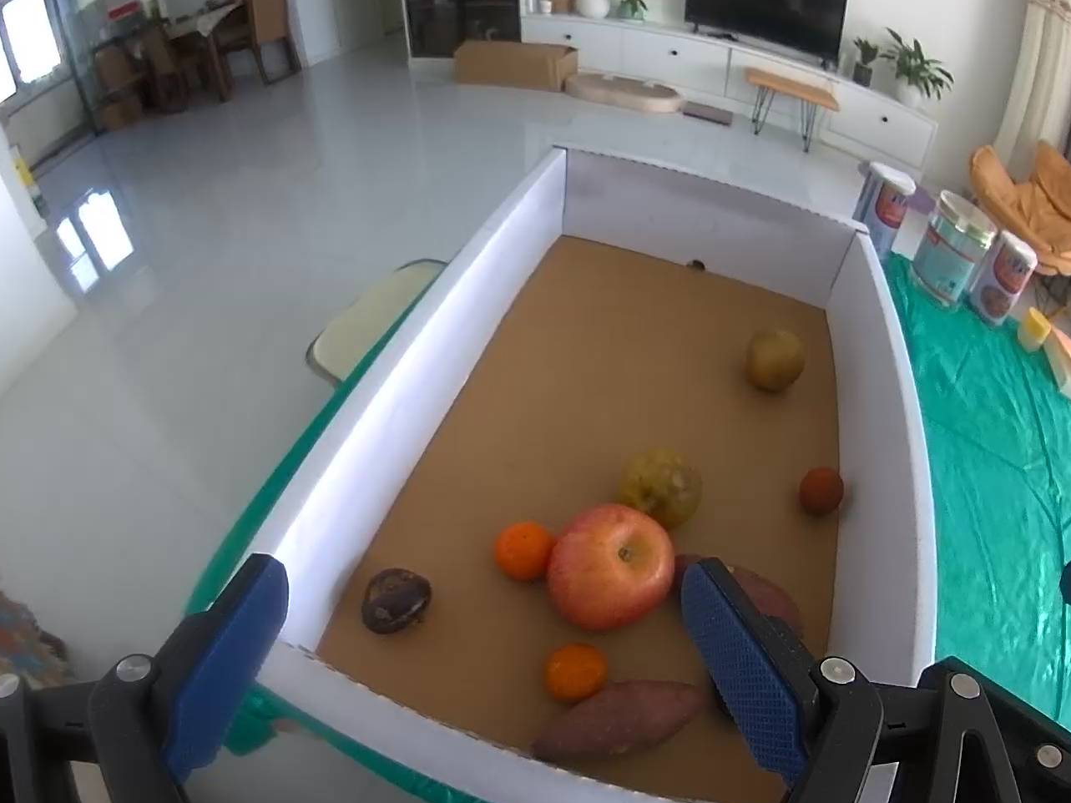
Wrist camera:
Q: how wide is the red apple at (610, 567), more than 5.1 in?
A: no
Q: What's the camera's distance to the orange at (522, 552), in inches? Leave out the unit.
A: 10.7
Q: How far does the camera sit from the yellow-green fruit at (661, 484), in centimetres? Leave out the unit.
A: 26.9
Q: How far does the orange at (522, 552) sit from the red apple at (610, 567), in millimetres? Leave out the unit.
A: 55
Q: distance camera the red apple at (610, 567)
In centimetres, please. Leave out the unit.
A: 23.4
